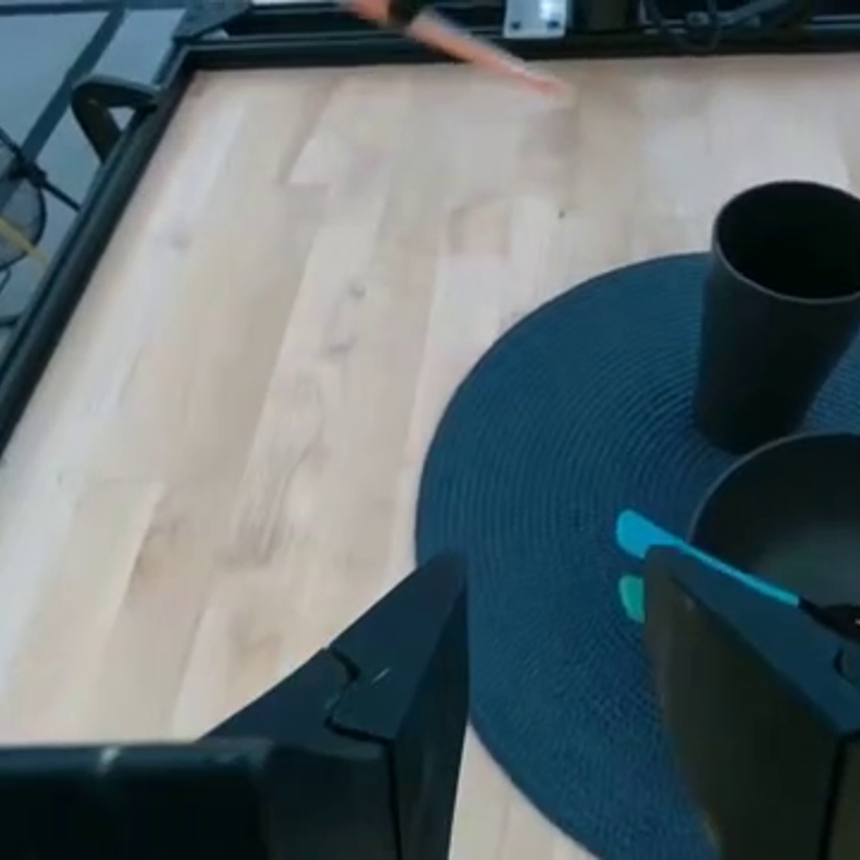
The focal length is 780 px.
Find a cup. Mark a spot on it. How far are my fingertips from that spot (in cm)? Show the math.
Where the fingertips would meet: pixel (551, 573), depth: about 11.0 cm
Cup: pixel (803, 242), depth: about 36.7 cm
Forward = object depth - fingertip depth = 36.7 - 11.0 = 25.7 cm
Right of the fingertips: about 14.4 cm
Down from the fingertips: about -11.2 cm
Total distance = sqrt(forward^2 + right^2 + down^2) = sqrt(25.7^2 + 14.4^2 + (-11.2)^2) = 31.5 cm
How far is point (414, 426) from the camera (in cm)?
46.2
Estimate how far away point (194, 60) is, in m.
0.687
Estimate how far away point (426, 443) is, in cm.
45.5
